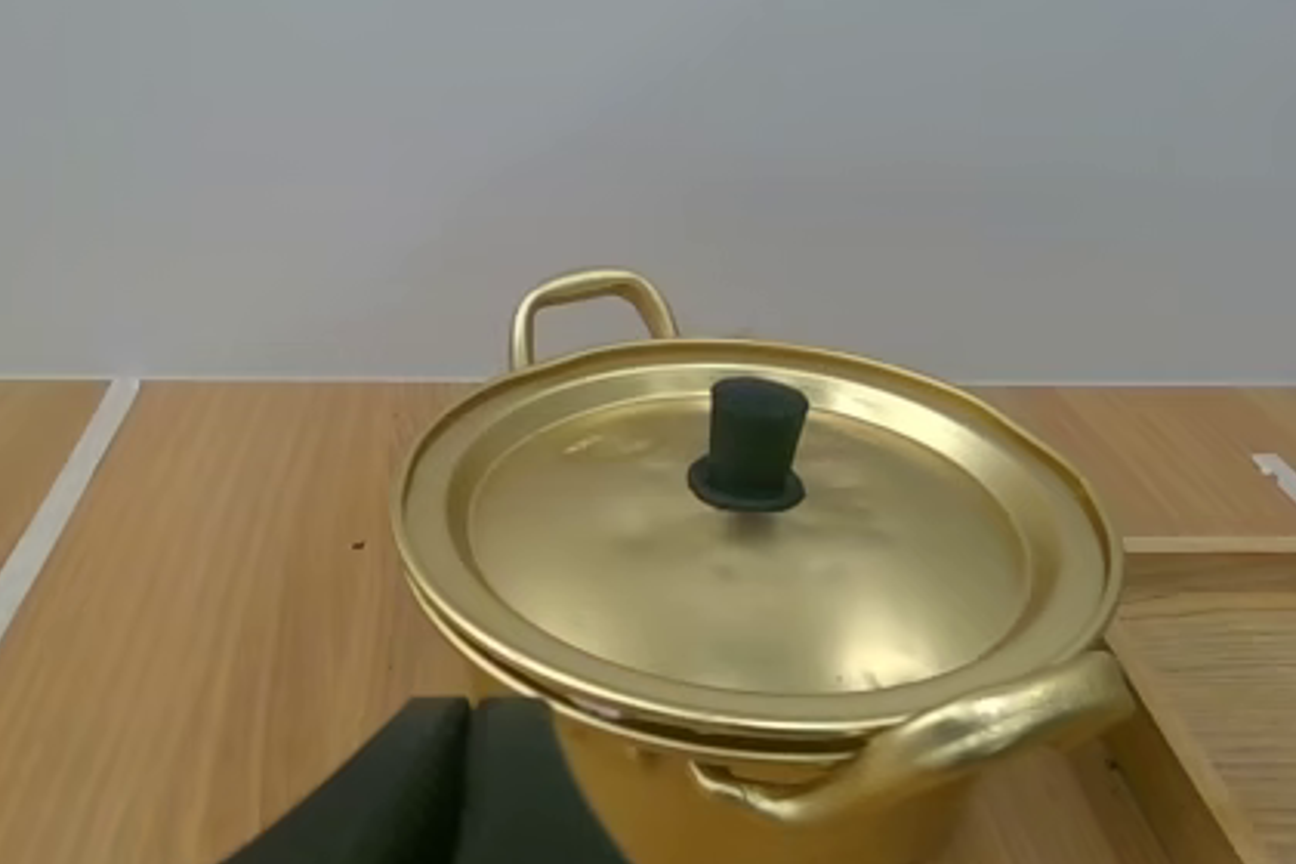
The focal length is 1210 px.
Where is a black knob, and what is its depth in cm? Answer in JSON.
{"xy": [748, 476], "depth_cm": 27.8}
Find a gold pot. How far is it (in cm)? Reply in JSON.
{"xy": [803, 587], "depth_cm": 25.9}
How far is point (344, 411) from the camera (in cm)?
47.3
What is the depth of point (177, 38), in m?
0.421
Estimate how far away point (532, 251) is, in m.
0.470
